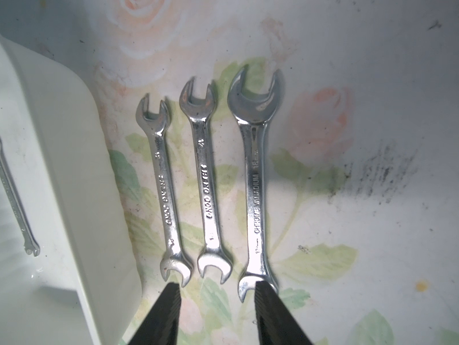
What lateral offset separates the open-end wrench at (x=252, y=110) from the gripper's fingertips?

Right by 2.8 cm

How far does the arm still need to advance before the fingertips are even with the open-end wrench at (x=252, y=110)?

7.9 cm

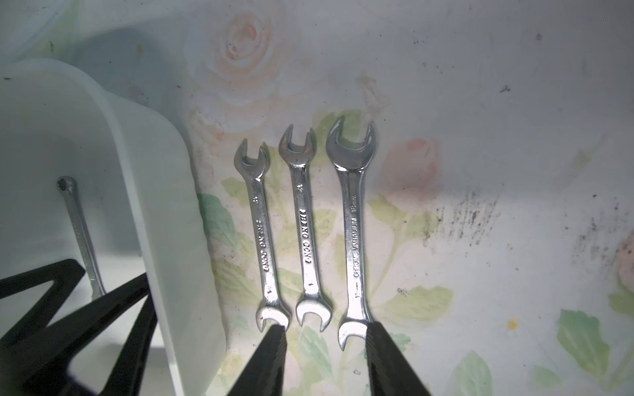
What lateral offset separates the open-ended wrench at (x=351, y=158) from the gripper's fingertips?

Right by 2.2 cm

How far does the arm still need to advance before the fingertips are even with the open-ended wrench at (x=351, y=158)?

9.9 cm

